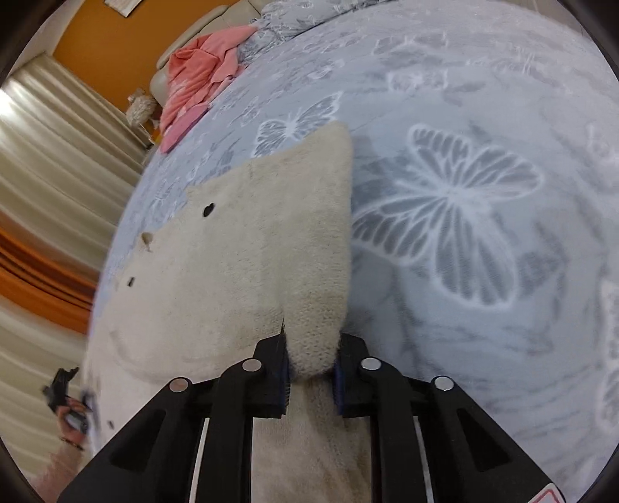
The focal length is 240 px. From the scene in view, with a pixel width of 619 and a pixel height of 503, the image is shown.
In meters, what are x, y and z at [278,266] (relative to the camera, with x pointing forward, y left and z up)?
(0.153, 0.020, -0.003)

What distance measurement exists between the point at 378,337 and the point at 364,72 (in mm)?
310

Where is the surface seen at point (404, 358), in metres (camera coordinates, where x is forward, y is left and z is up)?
(0.099, -0.044, -0.045)

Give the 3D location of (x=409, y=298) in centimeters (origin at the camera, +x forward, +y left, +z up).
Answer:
(11.0, -4.9, -1.8)

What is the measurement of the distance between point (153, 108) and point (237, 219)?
2029mm

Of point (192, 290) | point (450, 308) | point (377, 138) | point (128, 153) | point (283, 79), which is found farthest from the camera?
point (128, 153)

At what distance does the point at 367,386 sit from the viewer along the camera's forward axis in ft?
0.23

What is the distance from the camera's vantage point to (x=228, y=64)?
745 millimetres

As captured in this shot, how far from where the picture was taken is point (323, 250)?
0.12 m

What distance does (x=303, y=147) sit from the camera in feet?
0.64

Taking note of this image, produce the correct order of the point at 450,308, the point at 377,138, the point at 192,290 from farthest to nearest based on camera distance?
the point at 192,290
the point at 377,138
the point at 450,308

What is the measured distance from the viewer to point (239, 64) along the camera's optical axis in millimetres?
762

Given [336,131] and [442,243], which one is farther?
[336,131]

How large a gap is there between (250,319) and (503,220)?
0.537 feet

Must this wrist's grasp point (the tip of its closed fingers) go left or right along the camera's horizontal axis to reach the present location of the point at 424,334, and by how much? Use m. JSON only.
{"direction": "right", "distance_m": 0.052}

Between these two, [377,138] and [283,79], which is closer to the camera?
[377,138]

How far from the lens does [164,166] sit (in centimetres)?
59.0

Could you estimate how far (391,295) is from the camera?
116 millimetres

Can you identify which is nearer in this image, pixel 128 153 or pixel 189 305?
pixel 189 305

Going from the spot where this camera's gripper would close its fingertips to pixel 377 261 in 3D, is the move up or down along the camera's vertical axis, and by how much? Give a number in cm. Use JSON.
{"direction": "up", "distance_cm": 3.6}

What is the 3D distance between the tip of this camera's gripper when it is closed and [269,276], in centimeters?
4.7

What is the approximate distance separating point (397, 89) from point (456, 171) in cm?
13.6

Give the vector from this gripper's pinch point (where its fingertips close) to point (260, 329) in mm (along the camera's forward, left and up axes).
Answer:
(15, 32, -6)

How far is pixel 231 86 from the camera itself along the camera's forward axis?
66.7 cm

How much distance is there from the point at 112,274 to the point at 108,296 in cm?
7.8

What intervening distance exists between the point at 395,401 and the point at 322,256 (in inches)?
3.02

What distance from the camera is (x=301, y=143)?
0.20m
